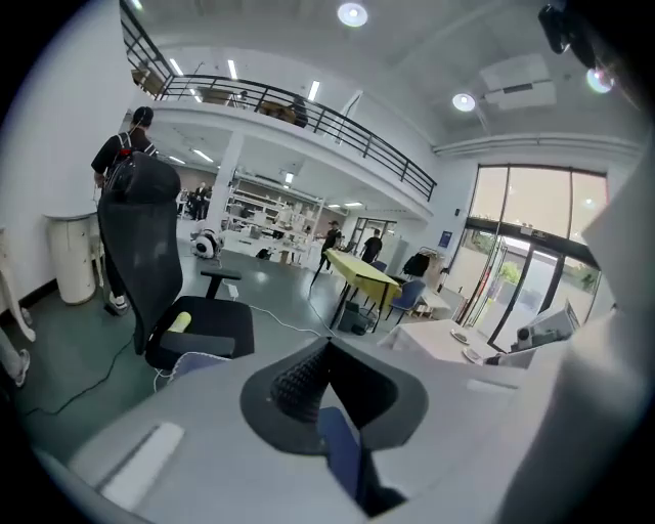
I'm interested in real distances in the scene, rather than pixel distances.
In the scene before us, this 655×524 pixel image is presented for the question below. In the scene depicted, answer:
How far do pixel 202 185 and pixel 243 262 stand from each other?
4.065 metres

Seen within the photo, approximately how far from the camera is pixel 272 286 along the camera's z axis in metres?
2.349

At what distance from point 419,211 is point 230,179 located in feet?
15.567

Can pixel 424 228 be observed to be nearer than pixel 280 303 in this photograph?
No

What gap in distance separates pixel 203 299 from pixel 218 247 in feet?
6.845

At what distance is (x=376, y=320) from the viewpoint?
1849 millimetres

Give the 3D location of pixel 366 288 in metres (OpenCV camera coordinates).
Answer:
(0.603, 0.402, 2.296)

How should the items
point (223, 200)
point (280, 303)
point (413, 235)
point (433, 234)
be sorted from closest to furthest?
point (280, 303), point (223, 200), point (433, 234), point (413, 235)

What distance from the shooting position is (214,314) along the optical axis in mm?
730

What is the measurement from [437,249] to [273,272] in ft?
14.065

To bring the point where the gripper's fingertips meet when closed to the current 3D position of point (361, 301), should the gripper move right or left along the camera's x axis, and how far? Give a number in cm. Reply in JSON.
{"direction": "right", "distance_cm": 63.2}

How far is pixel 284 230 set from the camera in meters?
3.301

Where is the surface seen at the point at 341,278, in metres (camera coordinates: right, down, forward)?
(0.353, 0.432, 3.863)

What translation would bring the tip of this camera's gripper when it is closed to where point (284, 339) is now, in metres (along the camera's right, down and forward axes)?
(-0.417, 0.682, 1.239)

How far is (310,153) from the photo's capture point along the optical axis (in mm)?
2726

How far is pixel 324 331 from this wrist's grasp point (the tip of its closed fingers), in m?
1.735

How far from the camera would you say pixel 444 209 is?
12.390ft

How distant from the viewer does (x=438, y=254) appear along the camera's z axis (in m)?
3.658

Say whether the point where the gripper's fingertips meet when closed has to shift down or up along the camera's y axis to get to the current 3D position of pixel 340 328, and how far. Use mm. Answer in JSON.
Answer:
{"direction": "down", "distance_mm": 749}

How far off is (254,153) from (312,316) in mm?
3942

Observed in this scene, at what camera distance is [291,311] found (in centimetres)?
184.0

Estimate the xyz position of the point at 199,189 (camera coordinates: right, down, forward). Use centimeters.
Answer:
(-450.2, -253.4, 422.7)

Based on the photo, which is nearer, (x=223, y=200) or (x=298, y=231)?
(x=223, y=200)

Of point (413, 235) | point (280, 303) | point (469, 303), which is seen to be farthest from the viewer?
point (413, 235)

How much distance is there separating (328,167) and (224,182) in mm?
2298

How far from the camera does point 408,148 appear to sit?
3539 mm

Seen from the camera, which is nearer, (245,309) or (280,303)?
(245,309)
